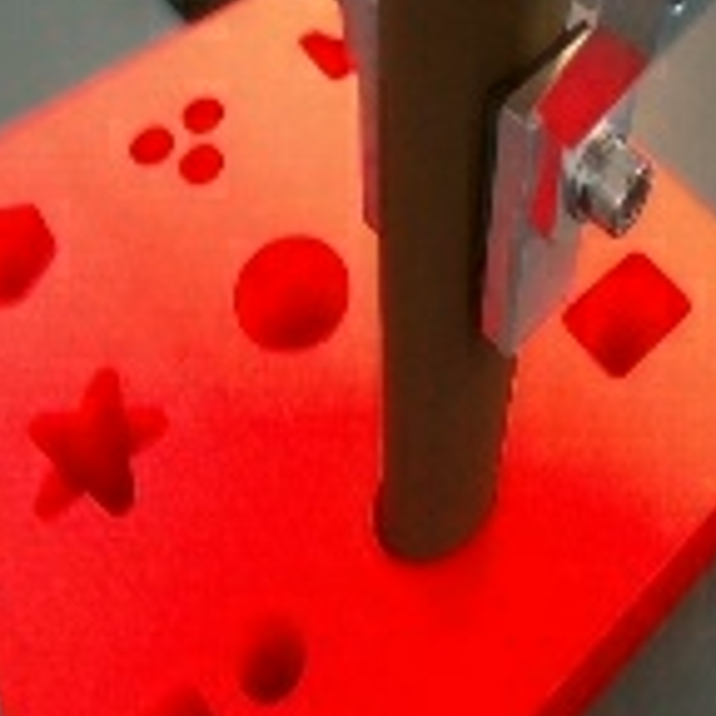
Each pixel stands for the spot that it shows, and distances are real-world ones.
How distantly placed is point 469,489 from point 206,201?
12.8 centimetres

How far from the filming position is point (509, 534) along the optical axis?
19.6cm

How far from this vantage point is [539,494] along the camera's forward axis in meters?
0.201

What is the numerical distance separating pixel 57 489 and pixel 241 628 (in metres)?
0.064

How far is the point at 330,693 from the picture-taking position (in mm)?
179

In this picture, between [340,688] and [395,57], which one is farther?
[340,688]

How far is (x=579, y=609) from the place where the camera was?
0.608 ft

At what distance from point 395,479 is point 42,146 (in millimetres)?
171

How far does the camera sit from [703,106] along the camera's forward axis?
0.351 meters

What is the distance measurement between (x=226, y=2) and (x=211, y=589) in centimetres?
28.4

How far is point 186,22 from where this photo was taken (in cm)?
40.2

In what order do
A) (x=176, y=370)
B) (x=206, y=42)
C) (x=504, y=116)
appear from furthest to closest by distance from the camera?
(x=206, y=42) → (x=176, y=370) → (x=504, y=116)

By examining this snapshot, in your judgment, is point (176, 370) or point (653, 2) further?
point (176, 370)

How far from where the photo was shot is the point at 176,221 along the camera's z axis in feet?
0.845

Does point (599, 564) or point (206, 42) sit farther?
point (206, 42)

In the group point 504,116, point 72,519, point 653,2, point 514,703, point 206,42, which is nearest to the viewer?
point 653,2

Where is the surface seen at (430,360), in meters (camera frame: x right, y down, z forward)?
(0.015, 0.000, 0.155)

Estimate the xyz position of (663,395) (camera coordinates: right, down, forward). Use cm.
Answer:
(8.6, 0.8, 21.4)

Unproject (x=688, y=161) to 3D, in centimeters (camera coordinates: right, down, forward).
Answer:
(14.5, -6.4, 33.3)

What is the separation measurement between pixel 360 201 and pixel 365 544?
0.313 ft

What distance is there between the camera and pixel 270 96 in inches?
11.26

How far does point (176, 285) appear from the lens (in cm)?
24.4

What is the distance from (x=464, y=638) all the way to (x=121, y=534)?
3.52 inches
